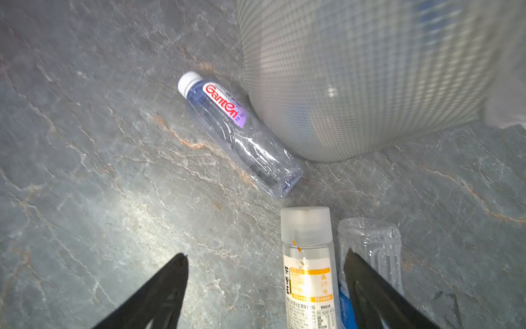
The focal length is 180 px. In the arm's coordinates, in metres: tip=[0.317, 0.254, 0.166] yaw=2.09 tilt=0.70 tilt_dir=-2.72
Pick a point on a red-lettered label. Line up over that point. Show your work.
Red-lettered label: pixel (218, 94)
Where the gripper would land: (254, 228)
Gap right in the picture ≈ -0.044 m
Gap up in the picture ≈ 0.144 m
Picture right, in the arm's axes = (cos(yaw), sin(yaw)) = (cos(2.09), sin(2.09)) = (-0.496, 0.868)
Picture up, in the arm's axes = (-sin(yaw), cos(yaw)) = (-0.868, -0.496)
Move = gap right · picture right + gap up · picture up = -0.044 · (-0.496, 0.868) + 0.144 · (-0.868, -0.496) = (-0.103, -0.110) m
Goal = tip + move = (0.317, 0.254) + (-0.103, -0.110) = (0.214, 0.144) m
Distance to move = √((-0.103)² + (-0.110)²) = 0.151 m
Lined up before moving (within 0.02 m)? 0.151 ≥ 0.02, so no
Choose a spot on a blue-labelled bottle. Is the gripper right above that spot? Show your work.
Blue-labelled bottle: pixel (234, 128)
Where the gripper would land: (254, 228)
Gap right in the picture ≈ -0.025 m
Gap up in the picture ≈ 0.106 m
Picture right, in the arm's axes = (cos(yaw), sin(yaw)) = (cos(2.09), sin(2.09)) = (-0.496, 0.868)
Picture up, in the arm's axes = (-sin(yaw), cos(yaw)) = (-0.868, -0.496)
Move = gap right · picture right + gap up · picture up = -0.025 · (-0.496, 0.868) + 0.106 · (-0.868, -0.496) = (-0.080, -0.074) m
Goal = tip + move = (0.317, 0.254) + (-0.080, -0.074) = (0.237, 0.180) m
Distance to move = √((-0.080)² + (-0.074)²) = 0.109 m
Lined up (within 0.02 m)? 0.109 ≥ 0.02, so no
